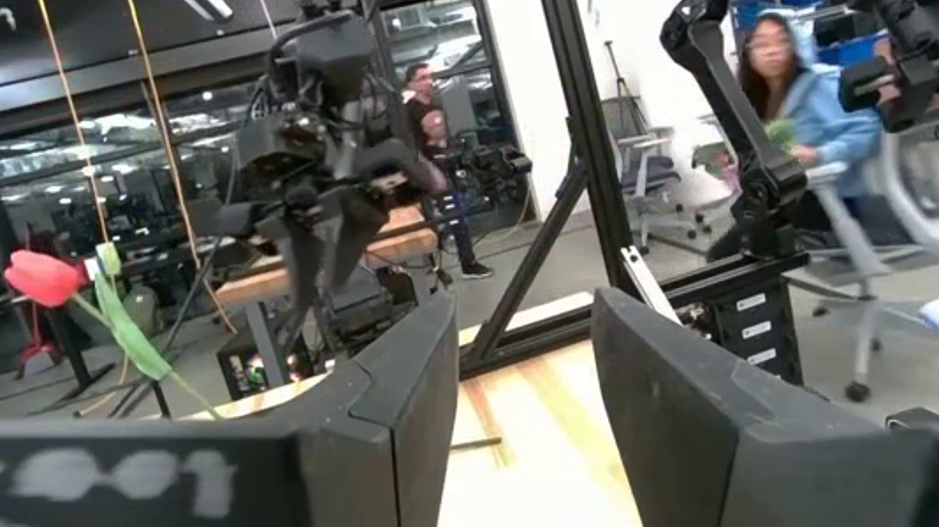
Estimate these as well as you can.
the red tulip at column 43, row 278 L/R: left
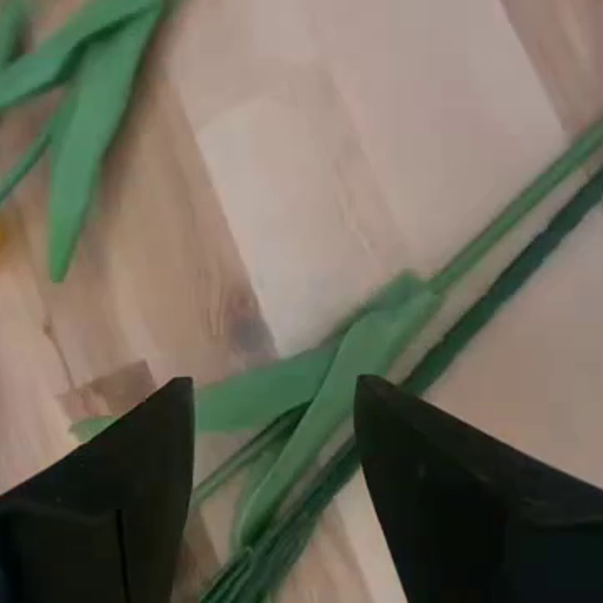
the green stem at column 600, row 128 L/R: right
